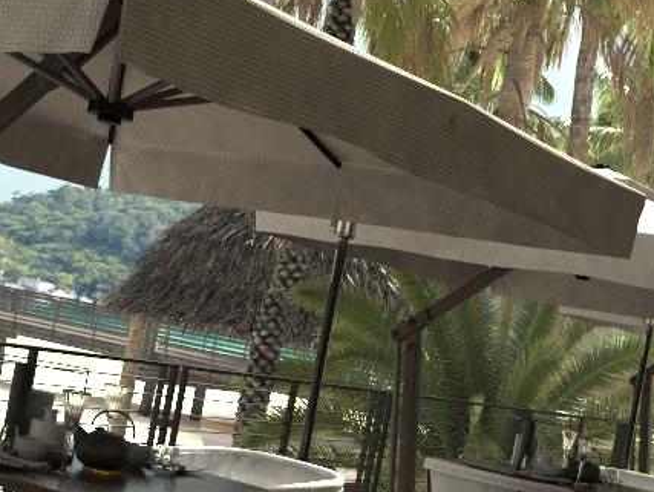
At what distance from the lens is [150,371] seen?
1510 inches

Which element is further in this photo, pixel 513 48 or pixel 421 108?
pixel 513 48

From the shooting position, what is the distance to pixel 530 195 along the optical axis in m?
3.68

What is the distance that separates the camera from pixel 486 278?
707 cm

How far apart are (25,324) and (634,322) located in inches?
1367

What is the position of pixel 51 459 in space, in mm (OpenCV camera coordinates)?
(-756, 584, 3715)

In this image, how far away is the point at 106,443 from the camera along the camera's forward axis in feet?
12.6

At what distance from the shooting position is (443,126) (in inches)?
129

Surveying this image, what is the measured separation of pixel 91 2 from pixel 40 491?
1485 mm

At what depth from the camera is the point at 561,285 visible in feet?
26.7

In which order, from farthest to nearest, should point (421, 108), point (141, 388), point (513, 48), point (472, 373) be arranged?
1. point (141, 388)
2. point (513, 48)
3. point (472, 373)
4. point (421, 108)

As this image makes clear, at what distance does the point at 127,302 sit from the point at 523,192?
20.5m

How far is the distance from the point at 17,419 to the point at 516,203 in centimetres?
159

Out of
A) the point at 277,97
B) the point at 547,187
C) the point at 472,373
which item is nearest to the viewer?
the point at 277,97

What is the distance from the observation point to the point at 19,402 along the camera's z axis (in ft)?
13.1

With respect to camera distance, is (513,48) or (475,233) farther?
(513,48)

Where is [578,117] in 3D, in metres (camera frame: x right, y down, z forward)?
(4.01, -2.04, 21.74)

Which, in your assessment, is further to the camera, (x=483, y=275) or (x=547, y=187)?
(x=483, y=275)

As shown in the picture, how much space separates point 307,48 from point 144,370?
3610 cm

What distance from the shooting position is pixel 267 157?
205 inches

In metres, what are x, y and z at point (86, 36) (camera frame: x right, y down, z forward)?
(-0.42, -0.36, 2.41)

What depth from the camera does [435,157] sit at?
3268 mm

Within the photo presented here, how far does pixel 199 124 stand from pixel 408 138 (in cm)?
211
